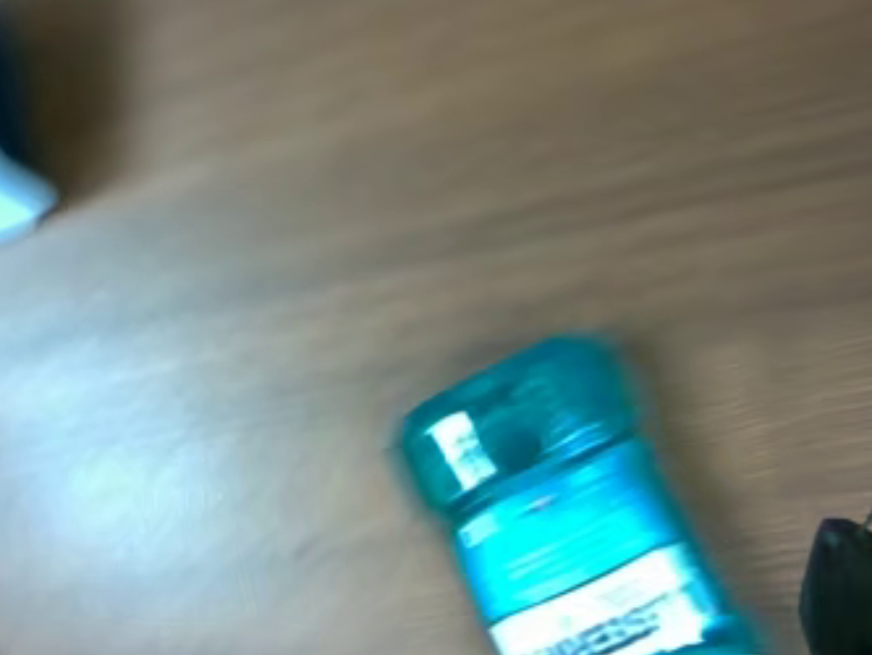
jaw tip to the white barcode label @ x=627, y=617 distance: 183 mm
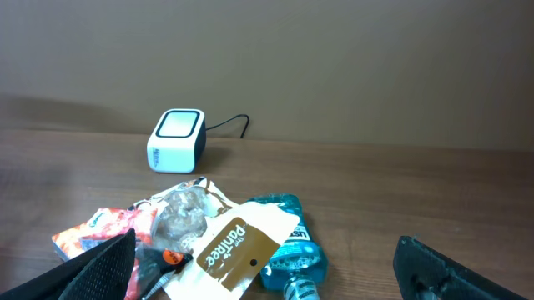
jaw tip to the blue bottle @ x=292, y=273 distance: 197 mm
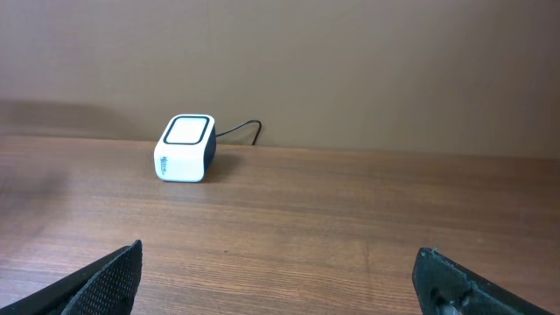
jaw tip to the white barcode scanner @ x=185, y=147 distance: 423 mm
